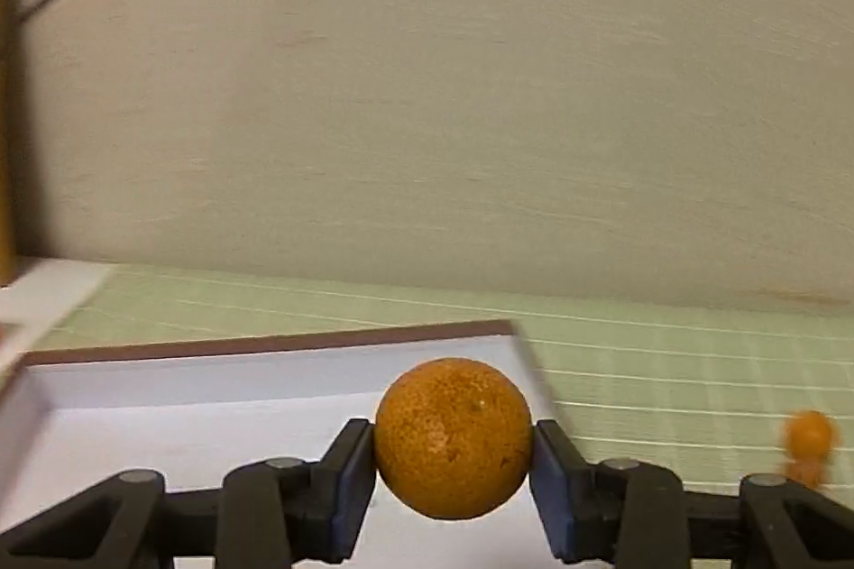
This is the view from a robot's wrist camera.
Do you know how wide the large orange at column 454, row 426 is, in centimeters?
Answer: That'd be about 3.3 centimeters.
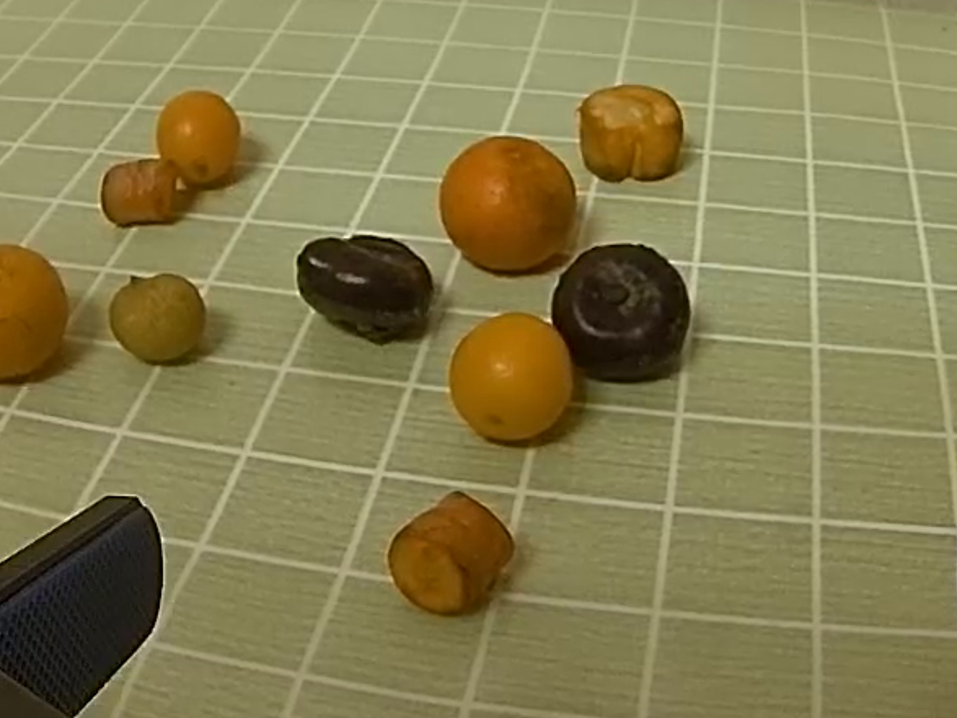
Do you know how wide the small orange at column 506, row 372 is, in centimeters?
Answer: That'd be about 3.3 centimeters.
